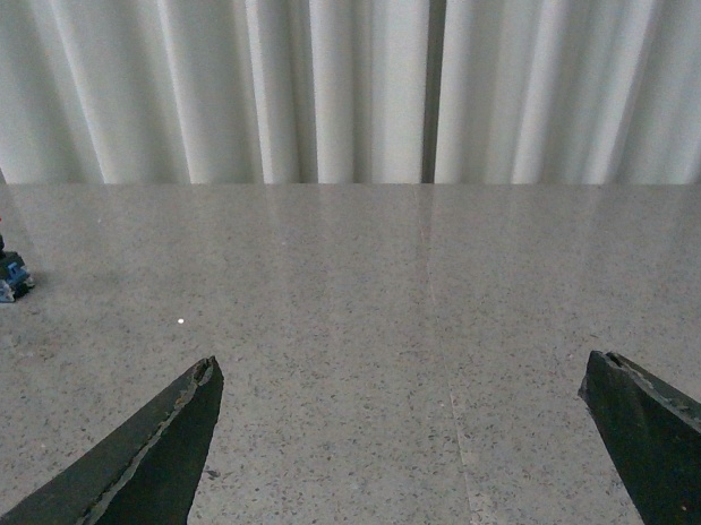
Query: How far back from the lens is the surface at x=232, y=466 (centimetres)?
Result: It's 26.0 cm away.
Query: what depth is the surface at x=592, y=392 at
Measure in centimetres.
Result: 9.8 cm or so.
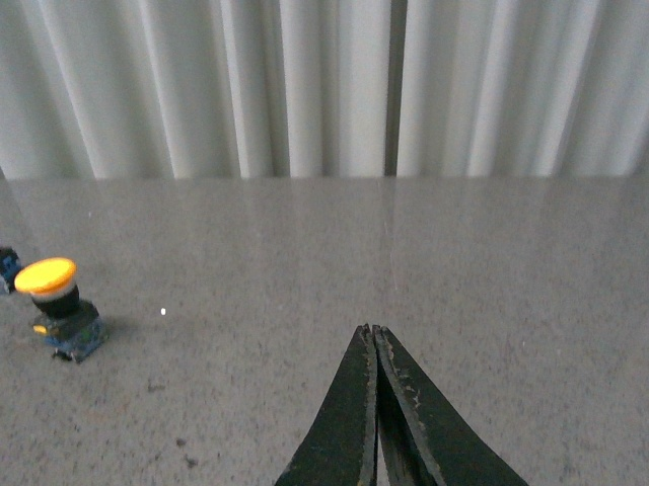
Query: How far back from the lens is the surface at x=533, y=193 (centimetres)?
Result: It's 59.1 cm away.
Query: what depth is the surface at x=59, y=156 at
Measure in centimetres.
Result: 71.2 cm or so.
